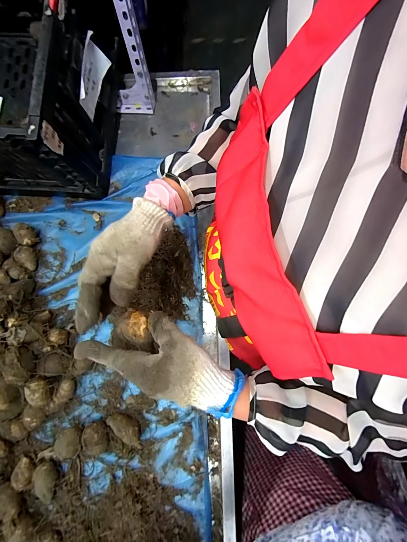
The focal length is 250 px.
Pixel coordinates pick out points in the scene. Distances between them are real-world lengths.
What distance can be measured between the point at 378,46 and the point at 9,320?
0.57 metres

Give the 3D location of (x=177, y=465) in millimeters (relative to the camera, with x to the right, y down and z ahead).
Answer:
(-44, 327, 428)

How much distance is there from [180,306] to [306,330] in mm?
317

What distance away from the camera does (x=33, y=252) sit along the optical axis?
503 mm

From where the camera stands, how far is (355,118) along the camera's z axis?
15.4cm

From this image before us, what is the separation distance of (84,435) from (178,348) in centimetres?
27.9

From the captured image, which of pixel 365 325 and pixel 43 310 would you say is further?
pixel 43 310

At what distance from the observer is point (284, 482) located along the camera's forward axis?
1.528ft

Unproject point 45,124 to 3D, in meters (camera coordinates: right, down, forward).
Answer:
(-0.211, -0.196, 0.339)

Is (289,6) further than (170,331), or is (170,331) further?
(170,331)

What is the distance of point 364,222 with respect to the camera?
0.16 m

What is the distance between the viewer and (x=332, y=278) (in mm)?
181

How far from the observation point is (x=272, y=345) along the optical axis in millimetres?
240

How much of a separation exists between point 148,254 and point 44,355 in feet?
0.98

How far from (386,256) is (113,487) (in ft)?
1.74

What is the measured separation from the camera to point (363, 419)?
9.89 inches

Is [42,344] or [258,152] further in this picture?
[42,344]

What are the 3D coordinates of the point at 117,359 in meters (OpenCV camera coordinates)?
(-0.096, 0.099, 0.284)

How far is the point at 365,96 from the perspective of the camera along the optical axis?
14.8 cm

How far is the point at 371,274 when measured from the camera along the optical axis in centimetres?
16.1

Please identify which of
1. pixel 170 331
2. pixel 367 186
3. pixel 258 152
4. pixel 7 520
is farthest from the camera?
pixel 7 520

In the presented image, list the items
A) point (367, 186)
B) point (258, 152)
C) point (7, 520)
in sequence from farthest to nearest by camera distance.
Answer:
point (7, 520) → point (258, 152) → point (367, 186)

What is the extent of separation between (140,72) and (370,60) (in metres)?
0.53
